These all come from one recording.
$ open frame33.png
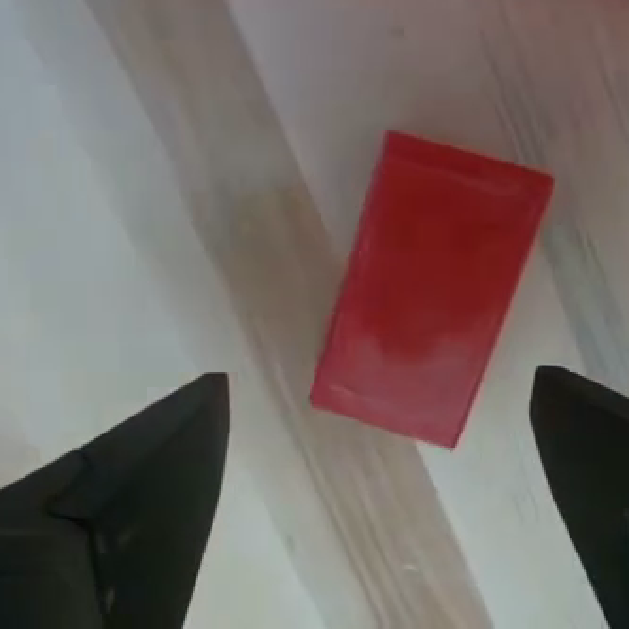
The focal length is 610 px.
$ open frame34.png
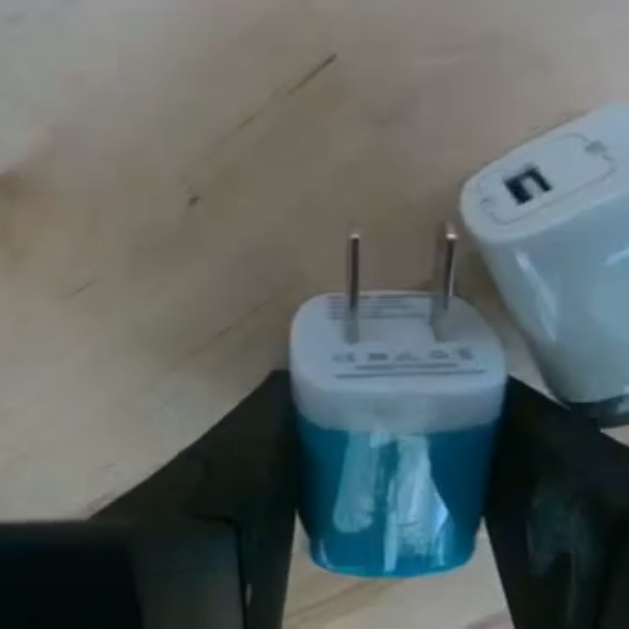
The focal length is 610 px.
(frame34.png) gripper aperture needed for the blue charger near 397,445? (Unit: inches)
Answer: About 1.1 inches.
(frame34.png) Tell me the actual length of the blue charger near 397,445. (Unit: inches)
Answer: 1.7 inches, roughly.
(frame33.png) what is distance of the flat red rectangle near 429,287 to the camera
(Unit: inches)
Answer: Its depth is about 4.8 inches.
